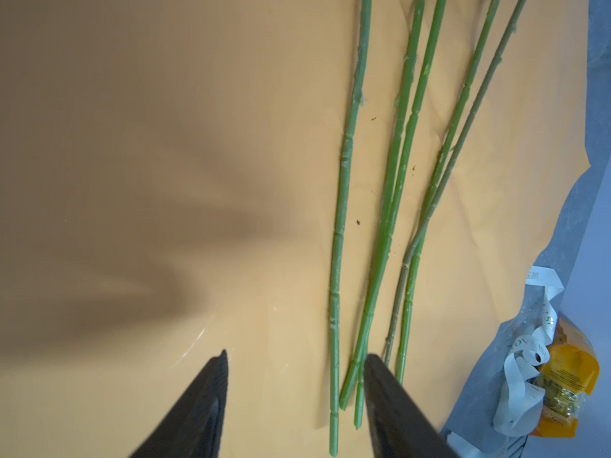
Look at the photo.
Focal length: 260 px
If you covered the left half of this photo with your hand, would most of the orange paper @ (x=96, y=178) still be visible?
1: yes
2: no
2
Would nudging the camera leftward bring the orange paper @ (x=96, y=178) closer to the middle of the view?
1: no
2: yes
2
